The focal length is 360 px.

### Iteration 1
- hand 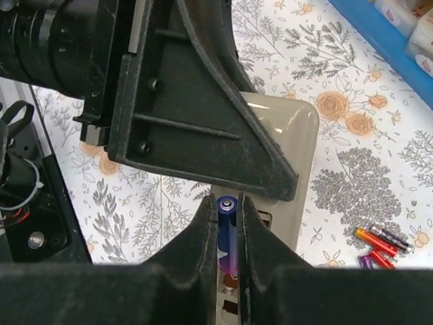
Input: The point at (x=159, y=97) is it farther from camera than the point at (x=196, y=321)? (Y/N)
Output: Y
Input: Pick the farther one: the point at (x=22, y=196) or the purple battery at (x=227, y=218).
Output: the point at (x=22, y=196)
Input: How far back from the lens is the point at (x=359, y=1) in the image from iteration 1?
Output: approx. 45.9 cm
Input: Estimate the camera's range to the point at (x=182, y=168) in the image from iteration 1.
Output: approx. 16.9 cm

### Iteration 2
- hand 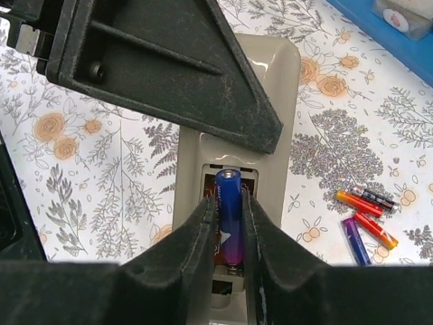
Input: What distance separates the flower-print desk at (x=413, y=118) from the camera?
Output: approx. 35.2 cm
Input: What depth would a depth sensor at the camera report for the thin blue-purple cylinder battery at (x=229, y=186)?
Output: approx. 14.0 cm
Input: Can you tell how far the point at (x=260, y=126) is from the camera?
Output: approx. 13.6 cm
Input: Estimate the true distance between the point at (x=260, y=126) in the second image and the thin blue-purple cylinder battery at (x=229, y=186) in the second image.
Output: approx. 2.7 cm
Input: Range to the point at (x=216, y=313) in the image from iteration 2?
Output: approx. 16.2 cm
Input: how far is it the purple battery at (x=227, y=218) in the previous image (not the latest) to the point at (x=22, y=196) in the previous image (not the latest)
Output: approx. 37.7 cm
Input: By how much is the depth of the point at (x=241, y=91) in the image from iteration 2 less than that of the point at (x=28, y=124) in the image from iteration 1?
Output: 35.5 cm
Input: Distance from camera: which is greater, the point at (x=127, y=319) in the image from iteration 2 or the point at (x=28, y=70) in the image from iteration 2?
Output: the point at (x=28, y=70) in the image from iteration 2
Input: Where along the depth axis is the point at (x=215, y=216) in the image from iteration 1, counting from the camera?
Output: approx. 11.9 cm
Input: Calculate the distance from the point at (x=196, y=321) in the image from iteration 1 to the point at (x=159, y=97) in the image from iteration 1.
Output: approx. 12.8 cm
